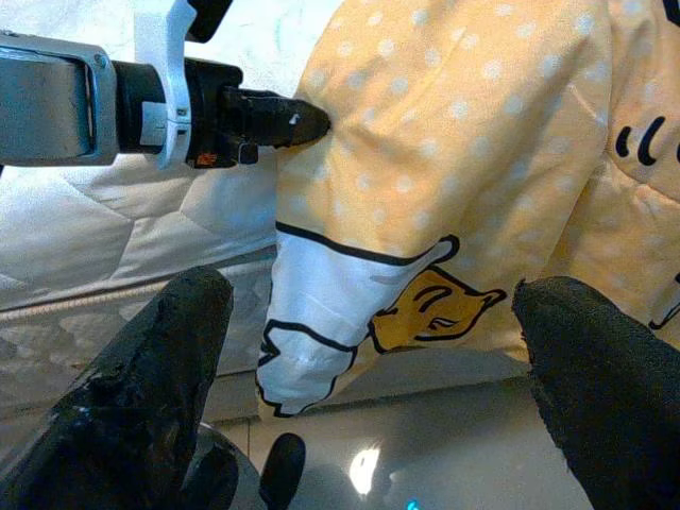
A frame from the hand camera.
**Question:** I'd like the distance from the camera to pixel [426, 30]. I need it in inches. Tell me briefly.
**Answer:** From where the picture was taken, pixel [426, 30] is about 10.2 in away.

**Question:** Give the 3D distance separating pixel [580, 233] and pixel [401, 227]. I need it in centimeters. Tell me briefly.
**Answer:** Taking depth into account, pixel [580, 233] and pixel [401, 227] are 13.9 cm apart.

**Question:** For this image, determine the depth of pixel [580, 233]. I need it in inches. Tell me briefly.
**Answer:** Pixel [580, 233] sits 12.2 in from the camera.

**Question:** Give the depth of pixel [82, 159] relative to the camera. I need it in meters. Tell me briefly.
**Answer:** Seen from the camera, pixel [82, 159] lies at a depth of 0.199 m.

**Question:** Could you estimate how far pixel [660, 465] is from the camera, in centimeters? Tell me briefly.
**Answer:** The range from the camera to pixel [660, 465] is 6.1 cm.

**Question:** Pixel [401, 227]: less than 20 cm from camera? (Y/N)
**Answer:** N

